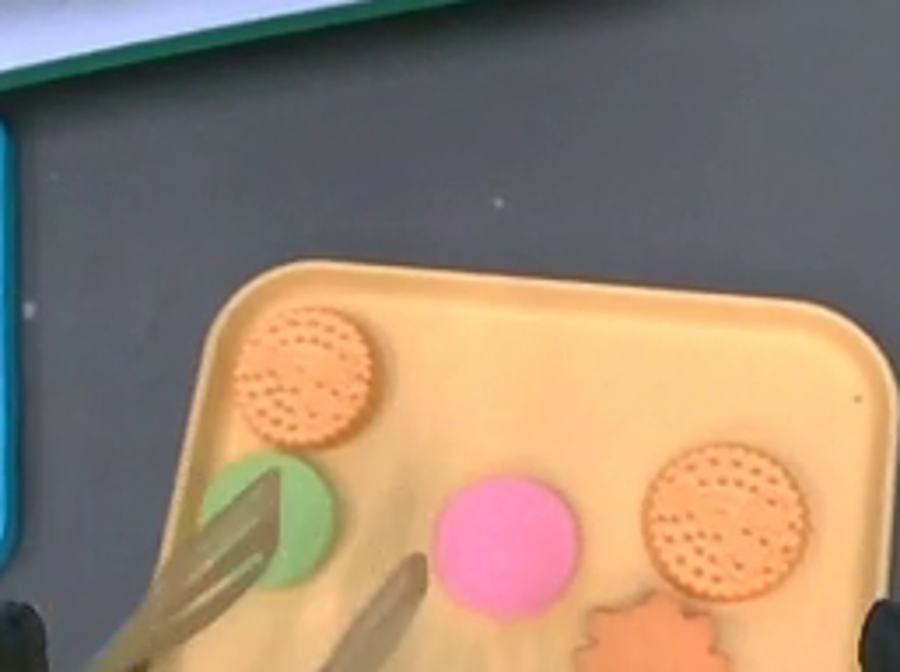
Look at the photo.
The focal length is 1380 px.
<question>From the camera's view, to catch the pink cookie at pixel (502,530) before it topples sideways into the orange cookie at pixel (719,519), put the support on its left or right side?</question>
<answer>right</answer>
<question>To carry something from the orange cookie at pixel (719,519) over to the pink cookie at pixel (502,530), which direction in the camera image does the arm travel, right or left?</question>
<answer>left</answer>
